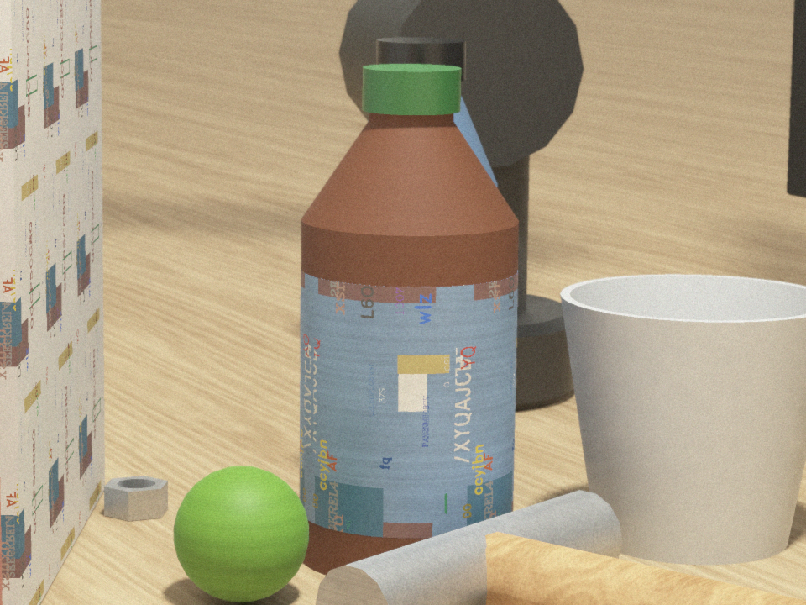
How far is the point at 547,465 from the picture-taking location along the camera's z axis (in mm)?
889

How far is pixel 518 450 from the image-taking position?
0.912m

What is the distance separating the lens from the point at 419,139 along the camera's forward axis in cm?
73.1

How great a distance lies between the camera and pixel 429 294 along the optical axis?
72.2cm

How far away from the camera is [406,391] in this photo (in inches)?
28.60

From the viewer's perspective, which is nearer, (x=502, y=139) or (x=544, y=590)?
(x=544, y=590)

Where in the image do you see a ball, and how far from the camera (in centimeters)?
(241,533), 69.9 centimeters

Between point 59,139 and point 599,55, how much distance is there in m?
2.196

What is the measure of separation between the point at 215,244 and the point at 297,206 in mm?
169

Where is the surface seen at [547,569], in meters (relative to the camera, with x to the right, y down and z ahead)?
(0.040, 0.074, 0.679)

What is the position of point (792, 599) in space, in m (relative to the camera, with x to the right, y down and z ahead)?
(0.102, 0.078, 0.641)

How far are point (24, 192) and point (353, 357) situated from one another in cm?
11.4

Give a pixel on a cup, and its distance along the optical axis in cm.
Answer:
[692, 410], 74.7 cm

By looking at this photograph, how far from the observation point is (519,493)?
0.849 meters

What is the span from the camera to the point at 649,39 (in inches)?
125.17

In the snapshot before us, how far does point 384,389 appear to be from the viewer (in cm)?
72.7

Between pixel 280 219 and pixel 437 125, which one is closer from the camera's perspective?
pixel 437 125

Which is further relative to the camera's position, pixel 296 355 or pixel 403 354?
pixel 296 355
